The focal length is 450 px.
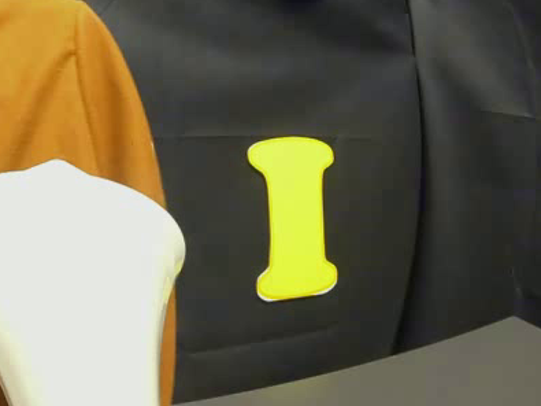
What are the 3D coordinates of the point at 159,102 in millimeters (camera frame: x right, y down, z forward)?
(-162, -184, 678)

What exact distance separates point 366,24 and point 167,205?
610mm

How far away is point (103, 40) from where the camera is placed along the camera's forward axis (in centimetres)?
24.6

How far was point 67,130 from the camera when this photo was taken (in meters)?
0.214

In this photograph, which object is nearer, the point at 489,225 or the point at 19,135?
the point at 19,135

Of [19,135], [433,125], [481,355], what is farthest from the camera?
[433,125]

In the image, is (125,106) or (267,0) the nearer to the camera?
(125,106)

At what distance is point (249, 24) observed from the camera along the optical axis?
2.436 feet

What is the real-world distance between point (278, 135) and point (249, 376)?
51.3 centimetres

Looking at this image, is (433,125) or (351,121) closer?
(351,121)

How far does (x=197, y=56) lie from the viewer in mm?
703

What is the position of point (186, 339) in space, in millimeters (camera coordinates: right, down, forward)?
(-138, 270, 734)

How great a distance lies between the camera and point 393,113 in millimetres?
916

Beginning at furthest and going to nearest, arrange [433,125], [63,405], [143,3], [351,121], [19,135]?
[433,125] → [351,121] → [143,3] → [19,135] → [63,405]

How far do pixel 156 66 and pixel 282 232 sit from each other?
38.5 centimetres

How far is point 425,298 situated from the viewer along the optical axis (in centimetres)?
98.7

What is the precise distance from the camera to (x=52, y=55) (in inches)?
8.54

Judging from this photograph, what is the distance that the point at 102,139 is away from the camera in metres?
0.231

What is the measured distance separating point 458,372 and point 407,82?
71.3cm

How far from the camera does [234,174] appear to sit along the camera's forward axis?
0.751 m

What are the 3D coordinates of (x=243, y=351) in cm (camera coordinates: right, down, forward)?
(-4.1, 31.1, 79.1)

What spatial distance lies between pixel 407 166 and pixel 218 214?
455mm

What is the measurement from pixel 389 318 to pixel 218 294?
44.7cm
